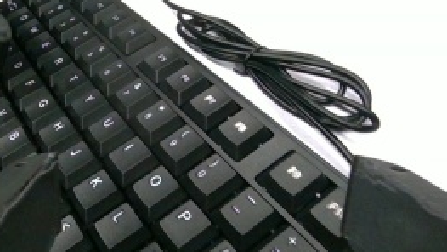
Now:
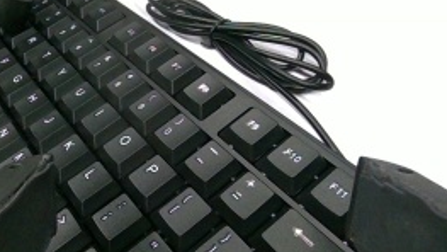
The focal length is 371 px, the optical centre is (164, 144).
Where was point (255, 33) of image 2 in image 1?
[293, 63]
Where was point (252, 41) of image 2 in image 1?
[289, 71]
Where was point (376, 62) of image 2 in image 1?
[424, 99]
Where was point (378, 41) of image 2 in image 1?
[426, 76]
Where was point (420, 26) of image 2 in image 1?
out of view
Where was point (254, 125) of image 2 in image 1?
[294, 172]
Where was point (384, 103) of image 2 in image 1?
[435, 147]
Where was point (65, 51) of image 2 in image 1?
[92, 75]
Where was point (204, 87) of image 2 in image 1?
[240, 125]
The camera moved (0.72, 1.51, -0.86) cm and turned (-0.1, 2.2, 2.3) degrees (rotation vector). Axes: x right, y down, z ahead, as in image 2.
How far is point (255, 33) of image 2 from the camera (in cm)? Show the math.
In image 1: (293, 63)
Lens distortion: small
Corrected for the turn = (293, 63) rotated by (0.1, -2.2, -2.3) degrees = (274, 59)
Disparity in y = 59 - 33 = 26 px
Pixels from centre = 59 - 144 = -85 px
Depth = (focal length * move down - pixels from centre * move ahead) / disparity = (371 * 1.51 - (-85) * (-0.86)) / 26 = (560.21 - 73.1) / 26 = 487.11 / 26 = 18.7 cm
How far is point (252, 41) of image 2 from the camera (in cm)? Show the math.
In image 1: (289, 71)
Lens distortion: small
Corrected for the turn = (289, 71) rotated by (0.1, -2.2, -2.3) degrees = (270, 67)
Disparity in y = 67 - 41 = 26 px
Pixels from centre = 67 - 144 = -77 px
Depth = (focal length * move down - pixels from centre * move ahead) / disparity = (371 * 1.51 - (-77) * (-0.86)) / 26 = (560.21 - 66.22) / 26 = 493.99 / 26 = 19.0 cm
